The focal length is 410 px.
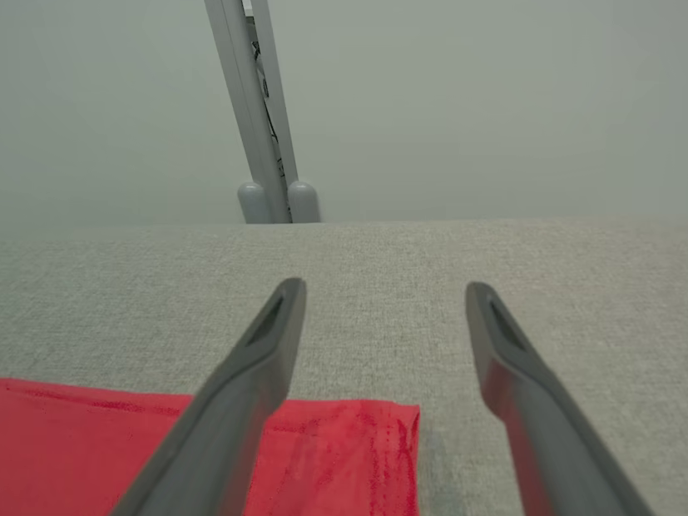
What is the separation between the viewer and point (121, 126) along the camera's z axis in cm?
54.8

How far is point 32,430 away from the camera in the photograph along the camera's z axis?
0.168 metres

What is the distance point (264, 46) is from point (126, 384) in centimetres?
40.5

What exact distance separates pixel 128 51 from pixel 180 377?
45.0 centimetres

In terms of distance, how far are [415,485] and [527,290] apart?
0.123 metres

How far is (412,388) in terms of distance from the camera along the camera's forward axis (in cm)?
16.9

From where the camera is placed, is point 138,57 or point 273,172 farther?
point 273,172

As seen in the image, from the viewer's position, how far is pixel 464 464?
0.142 m

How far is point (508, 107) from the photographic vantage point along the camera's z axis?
466 mm

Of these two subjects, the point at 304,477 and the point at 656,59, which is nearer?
the point at 304,477

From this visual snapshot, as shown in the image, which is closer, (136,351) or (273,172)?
(136,351)

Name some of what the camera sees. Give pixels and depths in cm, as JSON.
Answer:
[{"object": "bare grey table", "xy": [609, 306], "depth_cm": 19.7}]

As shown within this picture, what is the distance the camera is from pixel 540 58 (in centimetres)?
42.8

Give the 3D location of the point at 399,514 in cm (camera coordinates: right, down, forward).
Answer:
(1.8, 8.4, 12.8)

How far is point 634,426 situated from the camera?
0.477 feet

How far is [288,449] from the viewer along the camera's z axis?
0.150 m

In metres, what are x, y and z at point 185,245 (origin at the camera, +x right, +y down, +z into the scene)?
(-0.104, -0.008, 0.281)

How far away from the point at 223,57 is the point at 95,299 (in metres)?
0.349
